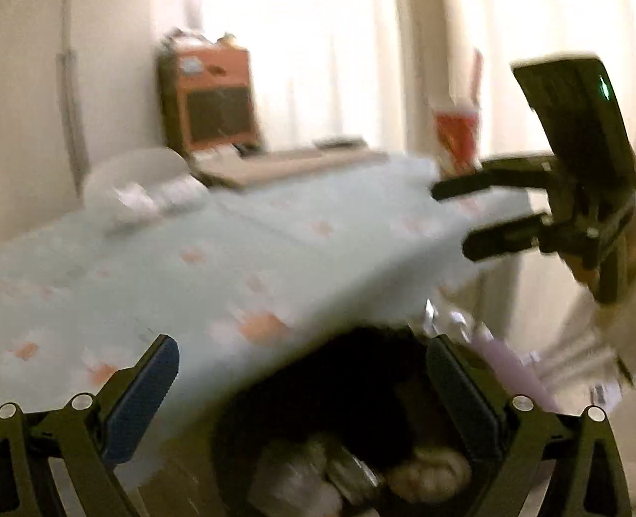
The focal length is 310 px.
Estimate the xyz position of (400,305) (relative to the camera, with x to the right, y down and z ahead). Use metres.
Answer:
(0.073, 0.041, 0.264)

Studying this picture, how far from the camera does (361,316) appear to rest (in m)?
0.232

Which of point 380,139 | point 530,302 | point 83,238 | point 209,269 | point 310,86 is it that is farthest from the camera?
point 310,86

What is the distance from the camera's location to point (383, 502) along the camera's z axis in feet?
0.827

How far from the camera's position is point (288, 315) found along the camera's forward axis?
0.649ft

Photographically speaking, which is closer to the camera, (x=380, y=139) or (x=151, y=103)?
(x=380, y=139)

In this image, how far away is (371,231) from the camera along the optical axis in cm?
31.2

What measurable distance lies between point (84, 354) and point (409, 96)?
3.498 feet

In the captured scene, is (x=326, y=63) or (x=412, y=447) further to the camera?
(x=326, y=63)

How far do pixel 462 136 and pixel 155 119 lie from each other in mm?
1579

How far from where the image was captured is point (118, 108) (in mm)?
1206

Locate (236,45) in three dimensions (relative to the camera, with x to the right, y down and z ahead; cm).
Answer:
(-42.6, -115.8, 134.4)

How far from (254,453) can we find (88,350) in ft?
0.605

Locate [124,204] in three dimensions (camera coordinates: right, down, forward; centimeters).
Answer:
(-24.7, -6.9, 33.7)

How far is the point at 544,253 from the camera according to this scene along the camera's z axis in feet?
0.445

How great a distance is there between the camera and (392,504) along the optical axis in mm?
248

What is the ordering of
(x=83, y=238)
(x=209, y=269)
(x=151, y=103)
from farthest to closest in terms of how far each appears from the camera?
(x=151, y=103)
(x=83, y=238)
(x=209, y=269)

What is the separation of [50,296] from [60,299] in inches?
0.95

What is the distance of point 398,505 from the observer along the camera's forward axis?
0.246m

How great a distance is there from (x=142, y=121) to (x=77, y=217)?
1.167 metres

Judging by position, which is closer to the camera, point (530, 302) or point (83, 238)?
point (83, 238)

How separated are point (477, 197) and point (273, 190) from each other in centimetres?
31.3

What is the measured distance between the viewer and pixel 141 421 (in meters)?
0.072
